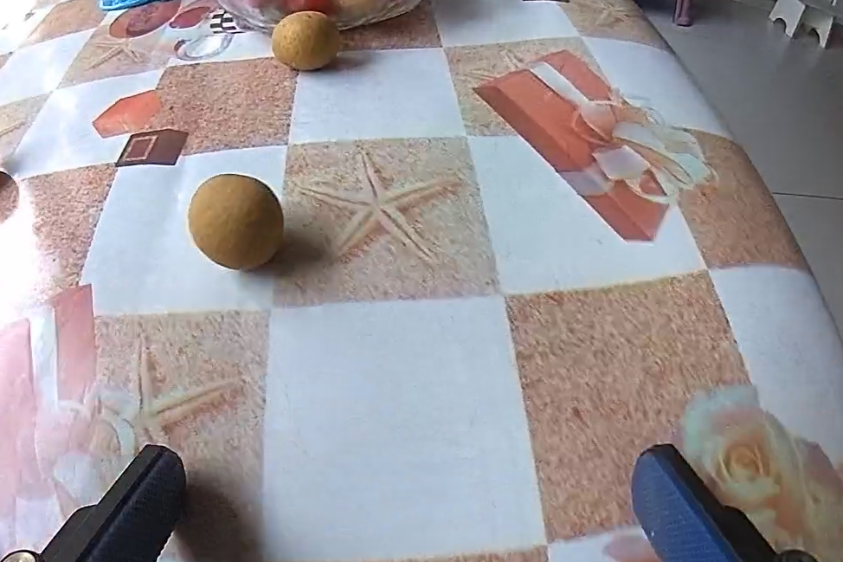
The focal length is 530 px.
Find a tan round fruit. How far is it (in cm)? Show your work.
Location: (234, 213)
Edge pixels: (235, 174), (235, 268)
Apparent span = 268 − 174 = 94 px
Physical span ≈ 2.5 cm
Distance from the camera = focal length × physical span ÷ apparent span = 530 × 2.5 ÷ 94 = 14.1 cm
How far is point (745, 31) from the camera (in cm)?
148.2
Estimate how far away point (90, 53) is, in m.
0.22
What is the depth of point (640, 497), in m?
0.10
